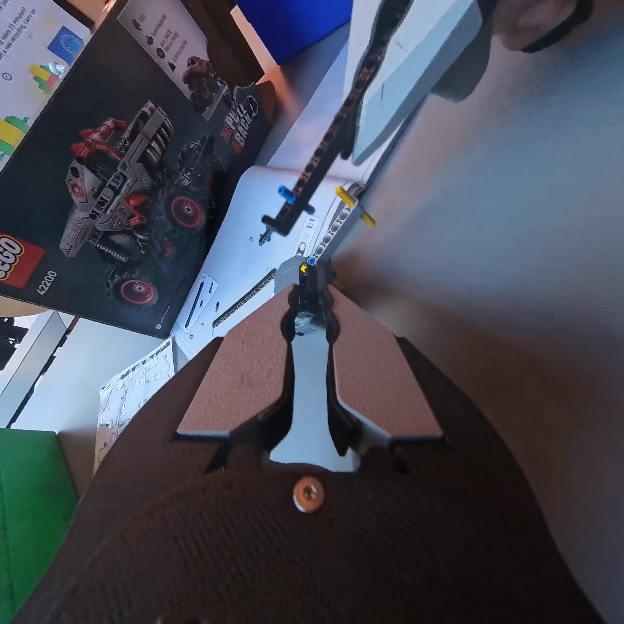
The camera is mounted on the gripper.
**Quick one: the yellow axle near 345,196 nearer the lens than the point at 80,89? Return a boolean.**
true

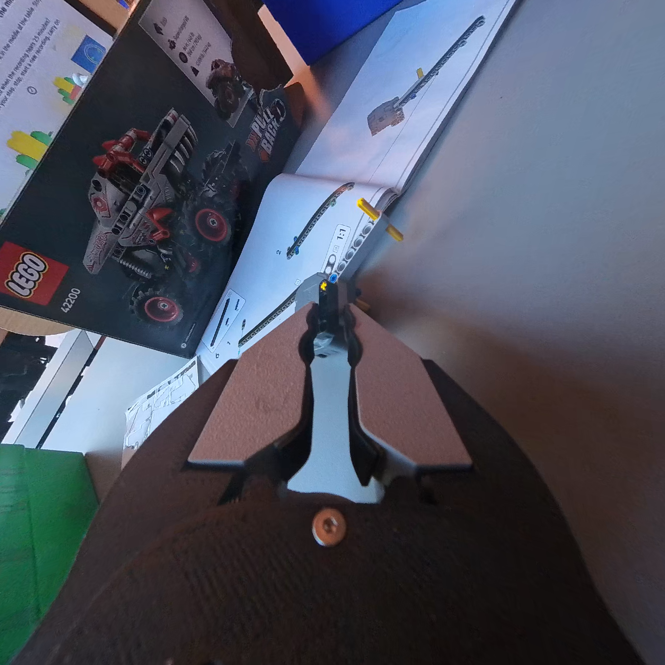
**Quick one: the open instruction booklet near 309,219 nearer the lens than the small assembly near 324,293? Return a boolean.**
false

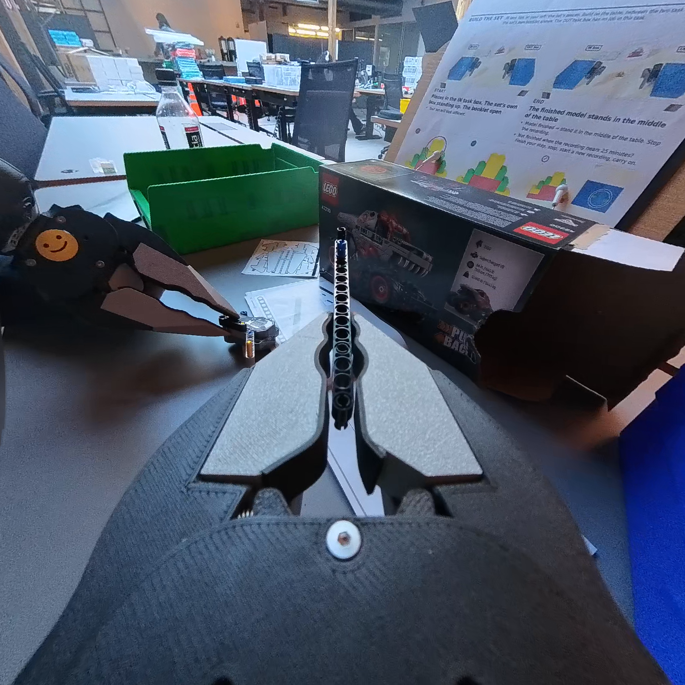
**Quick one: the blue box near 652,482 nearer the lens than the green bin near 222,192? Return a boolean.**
true

